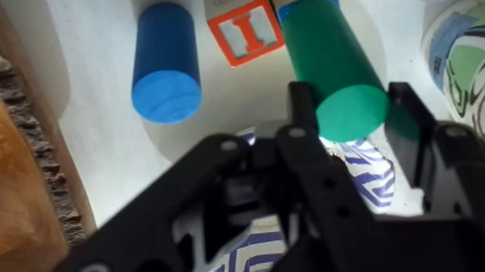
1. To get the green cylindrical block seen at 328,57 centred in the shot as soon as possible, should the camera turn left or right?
right
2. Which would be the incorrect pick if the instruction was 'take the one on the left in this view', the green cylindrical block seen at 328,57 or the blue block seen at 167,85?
the green cylindrical block
